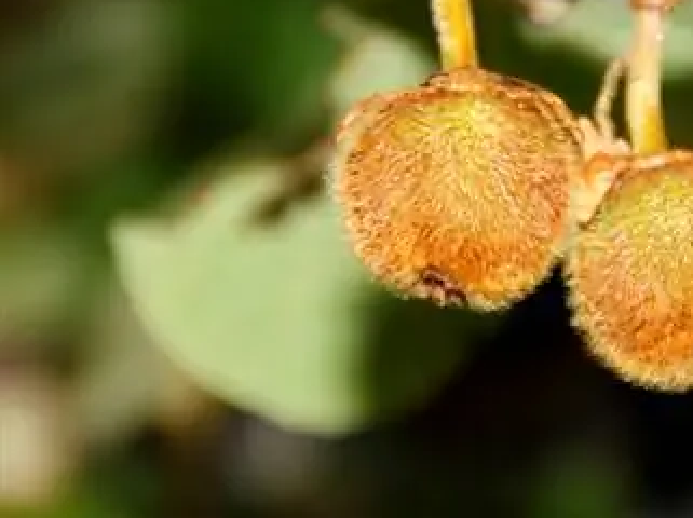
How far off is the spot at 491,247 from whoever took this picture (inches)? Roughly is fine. 10 in.
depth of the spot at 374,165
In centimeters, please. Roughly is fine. 26 cm or so.
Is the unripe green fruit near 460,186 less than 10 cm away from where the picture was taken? No
